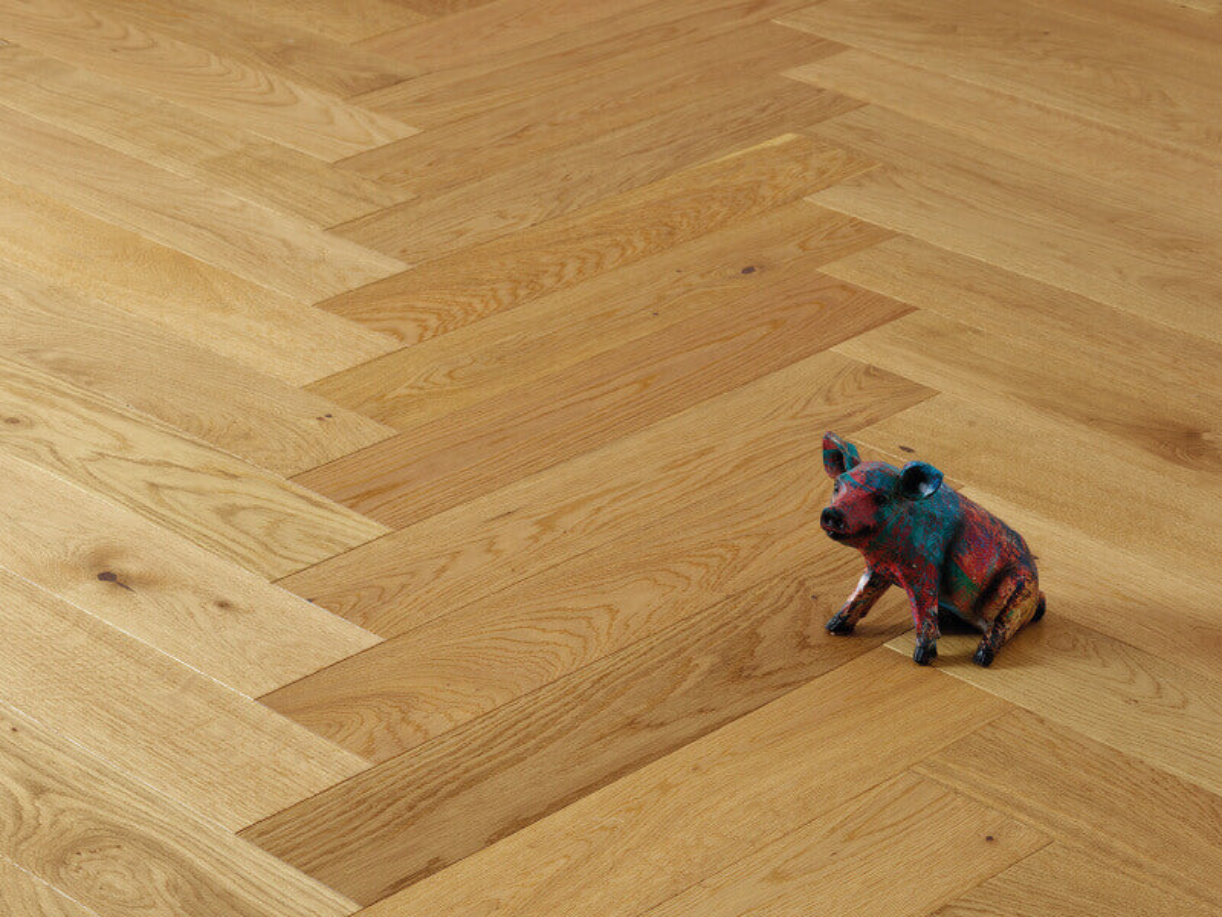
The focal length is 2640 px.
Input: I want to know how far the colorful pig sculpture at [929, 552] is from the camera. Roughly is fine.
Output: ~2.2 m.
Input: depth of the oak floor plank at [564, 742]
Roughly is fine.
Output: ~2.1 m.
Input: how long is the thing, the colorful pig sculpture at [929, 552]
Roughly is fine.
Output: ~0.2 m.
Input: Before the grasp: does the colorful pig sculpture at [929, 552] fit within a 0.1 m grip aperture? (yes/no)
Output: No.
